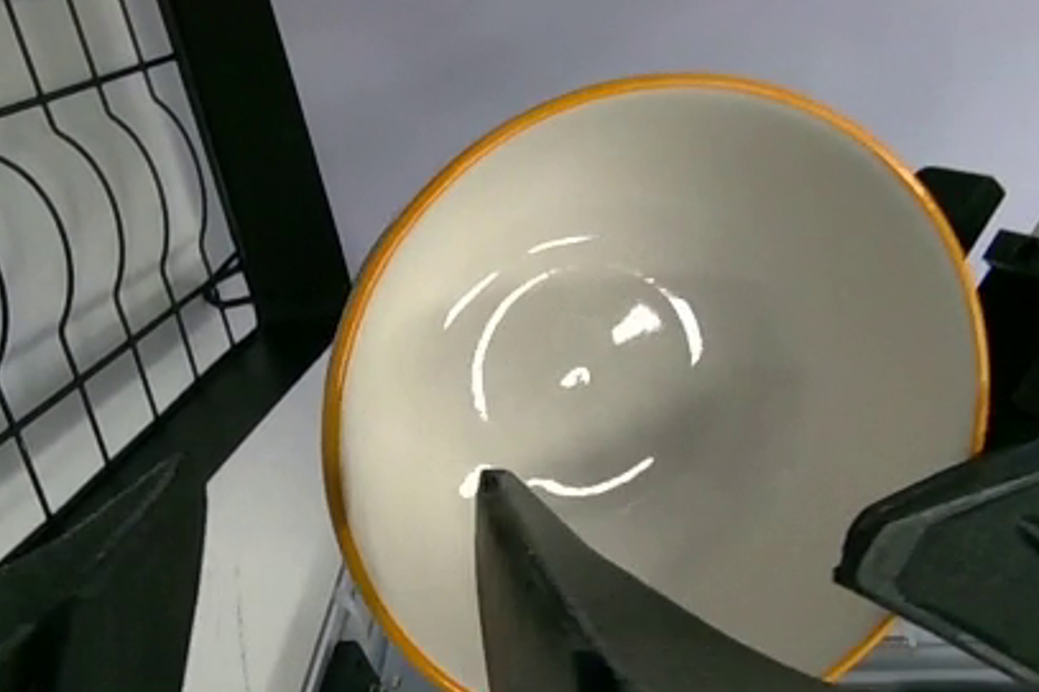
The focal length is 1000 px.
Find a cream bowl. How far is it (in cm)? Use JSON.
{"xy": [675, 302], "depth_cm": 17.3}
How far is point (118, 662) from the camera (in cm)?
10.5
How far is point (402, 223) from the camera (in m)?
0.148
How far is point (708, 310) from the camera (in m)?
0.173
